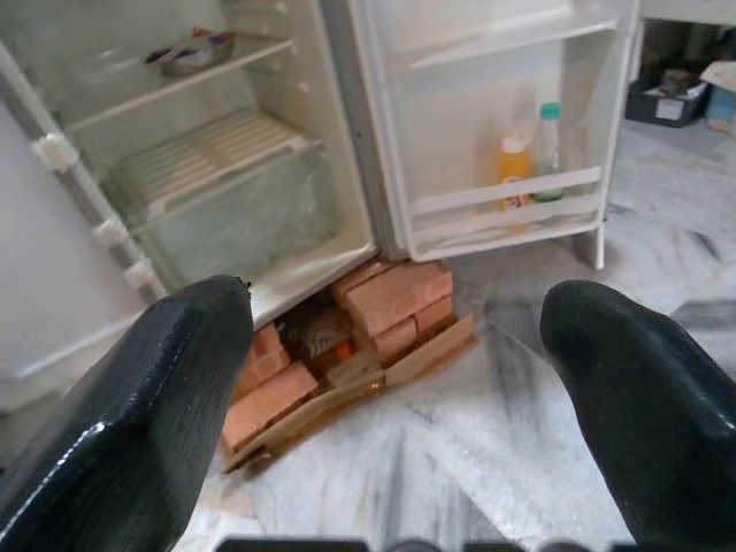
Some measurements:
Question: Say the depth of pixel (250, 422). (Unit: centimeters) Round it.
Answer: Approx. 90cm

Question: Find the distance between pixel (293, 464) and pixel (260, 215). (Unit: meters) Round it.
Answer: Approx. 0.47m

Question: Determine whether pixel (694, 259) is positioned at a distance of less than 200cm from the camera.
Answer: Yes

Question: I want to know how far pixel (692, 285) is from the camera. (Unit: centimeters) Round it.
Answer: Approx. 104cm

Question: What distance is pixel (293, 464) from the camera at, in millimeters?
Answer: Approx. 888mm

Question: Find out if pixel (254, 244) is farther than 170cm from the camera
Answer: No

